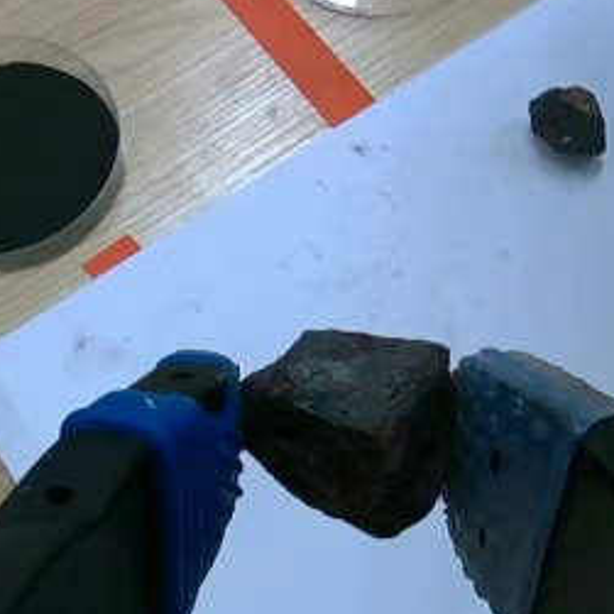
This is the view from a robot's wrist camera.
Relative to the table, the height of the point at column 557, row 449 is 0.185 m.
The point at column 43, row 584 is 0.206 m above the table.
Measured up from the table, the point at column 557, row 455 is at 0.185 m.
